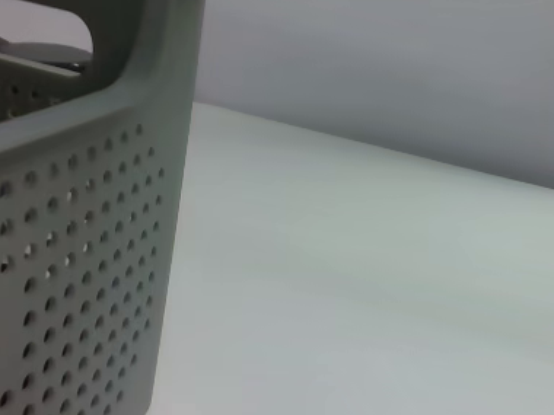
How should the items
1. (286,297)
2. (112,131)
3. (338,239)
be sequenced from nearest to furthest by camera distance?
(112,131) < (286,297) < (338,239)

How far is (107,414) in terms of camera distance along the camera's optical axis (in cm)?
32.1

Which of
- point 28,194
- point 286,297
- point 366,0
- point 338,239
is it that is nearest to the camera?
point 28,194

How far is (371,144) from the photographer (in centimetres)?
82.9

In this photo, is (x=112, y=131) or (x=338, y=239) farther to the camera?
(x=338, y=239)

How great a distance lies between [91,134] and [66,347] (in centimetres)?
6.9

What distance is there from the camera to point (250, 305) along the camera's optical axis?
0.490m

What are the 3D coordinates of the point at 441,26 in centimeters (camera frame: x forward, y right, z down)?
(80.5, 14.8, -16.3)

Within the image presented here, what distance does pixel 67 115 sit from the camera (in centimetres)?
23.4

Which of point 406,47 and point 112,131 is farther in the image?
point 406,47

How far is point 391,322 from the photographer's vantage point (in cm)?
49.3

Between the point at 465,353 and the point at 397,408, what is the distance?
7.6cm

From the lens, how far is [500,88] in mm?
808

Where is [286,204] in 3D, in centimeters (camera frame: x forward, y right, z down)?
(64.8, 0.7, -0.2)

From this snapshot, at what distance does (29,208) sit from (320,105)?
0.640m

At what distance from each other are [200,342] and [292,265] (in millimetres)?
118

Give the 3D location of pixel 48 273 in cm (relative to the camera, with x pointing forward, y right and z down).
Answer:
(25.8, -6.5, 1.9)

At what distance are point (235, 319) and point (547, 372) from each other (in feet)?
0.552

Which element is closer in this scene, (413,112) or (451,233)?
(451,233)

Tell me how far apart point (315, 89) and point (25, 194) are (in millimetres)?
643

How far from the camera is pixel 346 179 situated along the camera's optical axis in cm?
71.9

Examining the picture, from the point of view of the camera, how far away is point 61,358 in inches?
10.77

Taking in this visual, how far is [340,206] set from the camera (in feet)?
2.170
